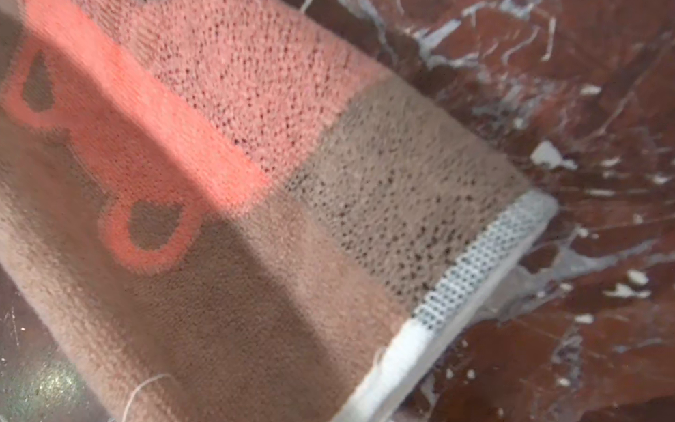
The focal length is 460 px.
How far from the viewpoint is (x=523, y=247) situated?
0.12 metres

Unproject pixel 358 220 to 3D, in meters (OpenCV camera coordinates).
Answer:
(0.004, 0.003, 0.121)

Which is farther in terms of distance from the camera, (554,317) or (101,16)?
(101,16)

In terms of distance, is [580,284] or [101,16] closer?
[580,284]

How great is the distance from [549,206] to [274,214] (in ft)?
0.22

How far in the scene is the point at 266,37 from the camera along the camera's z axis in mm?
133

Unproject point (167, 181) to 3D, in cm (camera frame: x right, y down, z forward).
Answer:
(-5.6, -0.9, 14.5)

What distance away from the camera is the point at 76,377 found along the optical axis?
177 millimetres

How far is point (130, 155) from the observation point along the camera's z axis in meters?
0.15

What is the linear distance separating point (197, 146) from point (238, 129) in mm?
16

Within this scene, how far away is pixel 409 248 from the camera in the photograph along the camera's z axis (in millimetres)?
115

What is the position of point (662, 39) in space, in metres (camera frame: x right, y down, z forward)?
(0.067, -0.033, 0.125)

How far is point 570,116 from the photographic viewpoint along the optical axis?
0.423ft

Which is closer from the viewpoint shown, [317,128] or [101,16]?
[317,128]

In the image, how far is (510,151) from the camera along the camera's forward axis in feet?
0.43

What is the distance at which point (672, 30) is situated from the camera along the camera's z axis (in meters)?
0.12

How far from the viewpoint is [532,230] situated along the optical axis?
11.7 cm

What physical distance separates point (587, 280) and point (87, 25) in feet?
0.54

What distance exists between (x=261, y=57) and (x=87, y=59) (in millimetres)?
74

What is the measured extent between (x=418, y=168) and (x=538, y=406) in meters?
0.06

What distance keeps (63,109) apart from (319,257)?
0.371 ft
